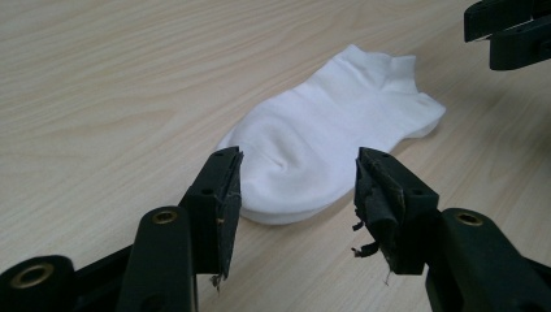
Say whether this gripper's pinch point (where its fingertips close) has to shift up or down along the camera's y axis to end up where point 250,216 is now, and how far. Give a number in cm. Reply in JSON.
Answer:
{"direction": "down", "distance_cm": 2.5}

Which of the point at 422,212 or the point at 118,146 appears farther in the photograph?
the point at 118,146

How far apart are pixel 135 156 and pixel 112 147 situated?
0.56 inches

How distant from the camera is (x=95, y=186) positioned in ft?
0.482

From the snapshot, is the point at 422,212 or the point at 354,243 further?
the point at 354,243

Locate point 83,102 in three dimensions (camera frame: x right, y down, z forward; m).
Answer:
(-0.117, -0.033, 0.171)

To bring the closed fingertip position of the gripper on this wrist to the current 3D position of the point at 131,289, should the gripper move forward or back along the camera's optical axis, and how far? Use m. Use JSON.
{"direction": "back", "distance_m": 0.065}

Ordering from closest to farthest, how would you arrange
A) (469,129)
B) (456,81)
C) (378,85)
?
(378,85) → (469,129) → (456,81)

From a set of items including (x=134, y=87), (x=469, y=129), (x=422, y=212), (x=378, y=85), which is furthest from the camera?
(x=469, y=129)

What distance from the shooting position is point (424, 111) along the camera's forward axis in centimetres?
21.5

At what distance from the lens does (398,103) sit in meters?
0.215

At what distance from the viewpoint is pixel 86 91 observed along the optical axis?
6.90 inches

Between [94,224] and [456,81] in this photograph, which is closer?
[94,224]

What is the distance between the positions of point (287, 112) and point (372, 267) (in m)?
0.106

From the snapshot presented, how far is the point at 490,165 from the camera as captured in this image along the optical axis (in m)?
0.221

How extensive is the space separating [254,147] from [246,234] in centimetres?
4.9

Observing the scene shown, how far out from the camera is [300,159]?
16.6 centimetres

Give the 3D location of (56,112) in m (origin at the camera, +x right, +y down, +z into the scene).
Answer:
(-0.128, -0.026, 0.164)

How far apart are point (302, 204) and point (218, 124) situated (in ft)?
0.250

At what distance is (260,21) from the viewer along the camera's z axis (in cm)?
25.4

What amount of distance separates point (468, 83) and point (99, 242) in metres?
0.329

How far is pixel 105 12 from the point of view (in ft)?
0.709

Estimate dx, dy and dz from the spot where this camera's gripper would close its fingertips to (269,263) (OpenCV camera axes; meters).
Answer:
(-0.013, 0.048, 0.032)

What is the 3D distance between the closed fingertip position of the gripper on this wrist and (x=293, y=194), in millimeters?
45

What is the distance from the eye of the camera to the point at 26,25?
192mm

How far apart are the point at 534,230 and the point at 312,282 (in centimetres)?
17.1

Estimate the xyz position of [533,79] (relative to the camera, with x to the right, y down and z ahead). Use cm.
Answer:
(28.4, -8.4, 30.8)
